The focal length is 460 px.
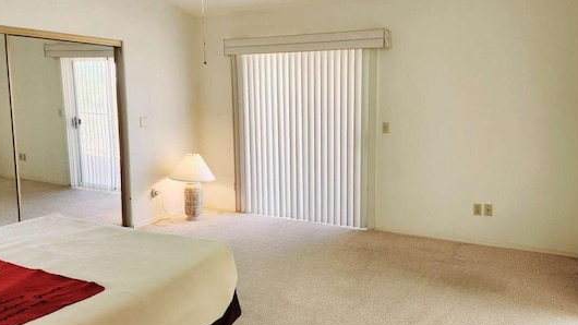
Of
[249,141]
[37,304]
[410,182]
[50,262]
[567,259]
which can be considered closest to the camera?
[37,304]

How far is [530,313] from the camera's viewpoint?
2737mm

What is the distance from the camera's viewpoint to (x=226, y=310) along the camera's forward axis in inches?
91.3

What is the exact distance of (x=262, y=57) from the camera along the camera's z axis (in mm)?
4757

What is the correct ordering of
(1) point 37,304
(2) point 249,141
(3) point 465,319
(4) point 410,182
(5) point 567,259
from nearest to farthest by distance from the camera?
(1) point 37,304
(3) point 465,319
(5) point 567,259
(4) point 410,182
(2) point 249,141

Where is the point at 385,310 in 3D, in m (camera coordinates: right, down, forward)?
(0.59, 0.91, 2.82)

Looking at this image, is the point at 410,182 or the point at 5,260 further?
the point at 410,182

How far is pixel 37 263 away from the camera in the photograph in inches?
83.3

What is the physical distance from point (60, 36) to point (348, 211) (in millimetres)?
2947

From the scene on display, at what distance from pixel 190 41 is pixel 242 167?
4.86 ft

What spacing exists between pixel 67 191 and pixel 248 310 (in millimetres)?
2197

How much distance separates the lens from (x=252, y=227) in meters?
4.58

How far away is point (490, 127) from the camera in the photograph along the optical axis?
3.81m

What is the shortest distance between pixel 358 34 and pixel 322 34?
0.35 m

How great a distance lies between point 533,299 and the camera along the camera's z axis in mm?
2920

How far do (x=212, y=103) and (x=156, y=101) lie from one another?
26.5 inches

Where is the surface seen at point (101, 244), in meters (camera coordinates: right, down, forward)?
(-0.94, 0.41, 2.36)

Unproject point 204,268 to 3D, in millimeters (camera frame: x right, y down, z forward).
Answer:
(-392, 495, 2165)

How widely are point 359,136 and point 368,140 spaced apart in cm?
9

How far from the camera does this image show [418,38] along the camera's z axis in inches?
157

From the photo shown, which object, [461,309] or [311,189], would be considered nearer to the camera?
[461,309]

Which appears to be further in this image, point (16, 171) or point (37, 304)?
point (16, 171)

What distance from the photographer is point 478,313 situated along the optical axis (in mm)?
2743
